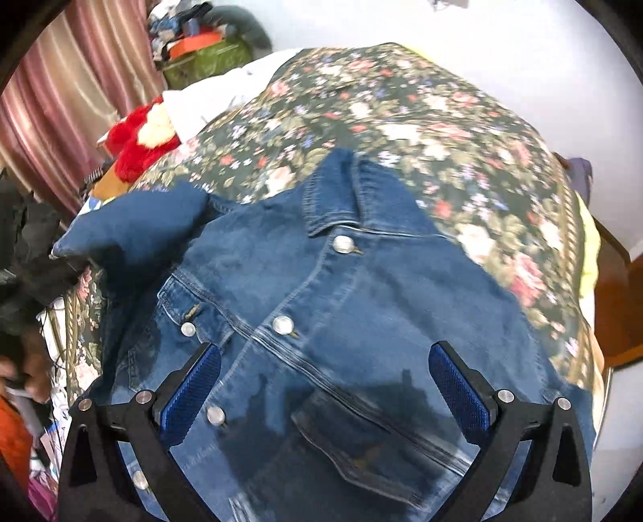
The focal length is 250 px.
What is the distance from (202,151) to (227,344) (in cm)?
32.1

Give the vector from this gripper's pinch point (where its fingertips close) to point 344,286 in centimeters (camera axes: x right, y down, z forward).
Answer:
(1.7, -2.2, 9.9)

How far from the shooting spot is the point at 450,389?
8.5 cm

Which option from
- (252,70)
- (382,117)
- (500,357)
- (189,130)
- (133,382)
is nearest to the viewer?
(500,357)

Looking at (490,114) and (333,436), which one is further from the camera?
(490,114)

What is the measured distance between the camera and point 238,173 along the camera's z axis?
0.34m

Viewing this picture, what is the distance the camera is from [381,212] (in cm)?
22.5

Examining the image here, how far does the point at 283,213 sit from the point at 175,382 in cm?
22.6

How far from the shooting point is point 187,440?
0.480ft

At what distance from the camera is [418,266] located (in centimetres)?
20.0

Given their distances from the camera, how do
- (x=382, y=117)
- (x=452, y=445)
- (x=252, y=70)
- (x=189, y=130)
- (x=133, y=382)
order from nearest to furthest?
1. (x=452, y=445)
2. (x=133, y=382)
3. (x=382, y=117)
4. (x=189, y=130)
5. (x=252, y=70)

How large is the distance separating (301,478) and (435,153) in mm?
346

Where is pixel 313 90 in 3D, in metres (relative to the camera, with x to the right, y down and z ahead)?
(-0.023, -0.385, 0.426)

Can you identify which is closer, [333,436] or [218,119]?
[333,436]

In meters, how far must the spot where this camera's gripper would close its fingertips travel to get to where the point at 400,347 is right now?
0.09

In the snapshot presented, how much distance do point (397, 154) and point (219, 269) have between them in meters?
0.25

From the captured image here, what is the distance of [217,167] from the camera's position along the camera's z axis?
34.2 cm

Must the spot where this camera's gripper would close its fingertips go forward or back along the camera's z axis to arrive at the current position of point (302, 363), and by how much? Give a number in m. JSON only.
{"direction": "forward", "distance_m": 0.058}

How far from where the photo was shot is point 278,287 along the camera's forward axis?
9.58 inches

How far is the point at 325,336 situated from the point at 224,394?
0.10m

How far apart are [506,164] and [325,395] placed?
38.5cm

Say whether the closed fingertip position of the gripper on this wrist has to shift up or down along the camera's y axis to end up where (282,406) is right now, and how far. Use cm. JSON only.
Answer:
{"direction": "down", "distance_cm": 7.0}

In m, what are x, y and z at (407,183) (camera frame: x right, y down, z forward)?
(0.092, -0.097, 0.251)

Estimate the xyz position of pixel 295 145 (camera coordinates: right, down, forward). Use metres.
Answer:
(-0.042, -0.185, 0.330)

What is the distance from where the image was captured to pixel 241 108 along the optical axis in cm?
42.0

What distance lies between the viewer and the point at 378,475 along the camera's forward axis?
122mm

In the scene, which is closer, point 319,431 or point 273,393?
point 319,431
